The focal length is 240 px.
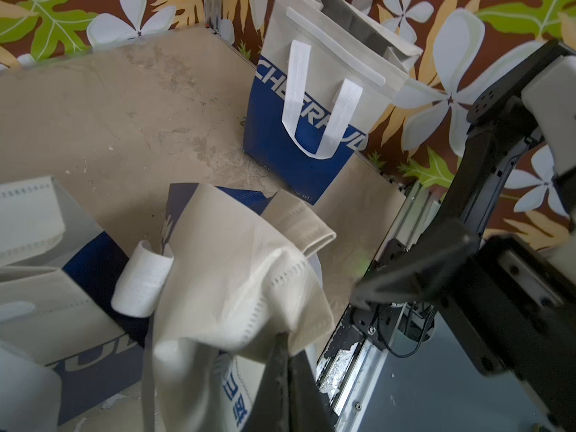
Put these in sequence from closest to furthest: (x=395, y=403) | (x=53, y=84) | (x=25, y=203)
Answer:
(x=25, y=203)
(x=395, y=403)
(x=53, y=84)

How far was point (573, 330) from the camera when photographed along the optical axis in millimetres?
115

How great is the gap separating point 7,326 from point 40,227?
0.047m

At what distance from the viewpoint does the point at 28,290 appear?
0.099m

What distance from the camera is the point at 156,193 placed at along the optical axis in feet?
1.346

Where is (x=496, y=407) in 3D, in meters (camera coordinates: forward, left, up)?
(0.412, -0.353, -0.302)

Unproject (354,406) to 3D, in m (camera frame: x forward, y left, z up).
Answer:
(0.351, -0.096, -0.256)

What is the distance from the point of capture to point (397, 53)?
0.305 metres

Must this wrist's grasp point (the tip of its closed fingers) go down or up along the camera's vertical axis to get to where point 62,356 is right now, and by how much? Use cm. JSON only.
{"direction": "down", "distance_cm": 2.9}

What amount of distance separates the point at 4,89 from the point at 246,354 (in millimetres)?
629

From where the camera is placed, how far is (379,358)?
394 mm

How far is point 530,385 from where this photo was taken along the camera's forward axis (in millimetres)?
135

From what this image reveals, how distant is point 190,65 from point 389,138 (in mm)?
515

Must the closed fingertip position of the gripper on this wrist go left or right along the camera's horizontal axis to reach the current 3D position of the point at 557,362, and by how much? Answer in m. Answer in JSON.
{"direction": "right", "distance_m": 0.135}

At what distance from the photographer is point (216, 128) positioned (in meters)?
0.513

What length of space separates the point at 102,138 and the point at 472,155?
1.932 feet

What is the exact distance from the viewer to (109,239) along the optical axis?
19.0 centimetres

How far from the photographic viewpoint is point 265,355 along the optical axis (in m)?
0.093

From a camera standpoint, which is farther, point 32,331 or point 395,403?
point 395,403

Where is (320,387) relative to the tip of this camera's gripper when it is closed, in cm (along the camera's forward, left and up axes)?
(25.4, -4.6, -18.1)

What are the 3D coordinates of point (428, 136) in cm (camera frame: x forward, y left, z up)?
(54.3, -31.8, 16.9)

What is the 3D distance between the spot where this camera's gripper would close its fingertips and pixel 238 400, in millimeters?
28

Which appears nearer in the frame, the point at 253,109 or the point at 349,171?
the point at 253,109

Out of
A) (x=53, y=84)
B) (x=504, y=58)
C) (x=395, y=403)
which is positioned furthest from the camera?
(x=53, y=84)

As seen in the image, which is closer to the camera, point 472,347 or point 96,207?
point 472,347

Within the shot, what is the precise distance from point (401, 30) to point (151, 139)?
0.521 meters

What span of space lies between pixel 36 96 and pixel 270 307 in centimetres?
60.2
